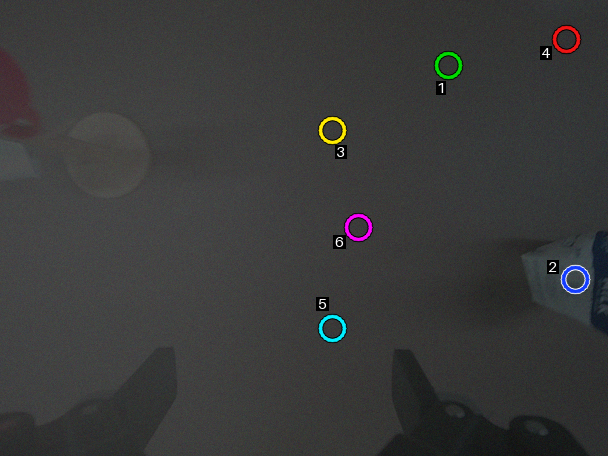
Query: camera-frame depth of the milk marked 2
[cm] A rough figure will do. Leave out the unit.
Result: 44
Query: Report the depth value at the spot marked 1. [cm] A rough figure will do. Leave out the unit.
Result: 52
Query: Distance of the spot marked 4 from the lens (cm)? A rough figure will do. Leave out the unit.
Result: 51
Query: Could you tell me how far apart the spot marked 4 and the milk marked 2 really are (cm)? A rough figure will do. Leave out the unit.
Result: 33
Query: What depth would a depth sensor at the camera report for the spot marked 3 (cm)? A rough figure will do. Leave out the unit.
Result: 53
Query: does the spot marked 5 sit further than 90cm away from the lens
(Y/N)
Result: N
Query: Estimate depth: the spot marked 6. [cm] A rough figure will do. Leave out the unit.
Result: 54
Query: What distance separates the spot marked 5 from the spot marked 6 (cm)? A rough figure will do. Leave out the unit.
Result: 15
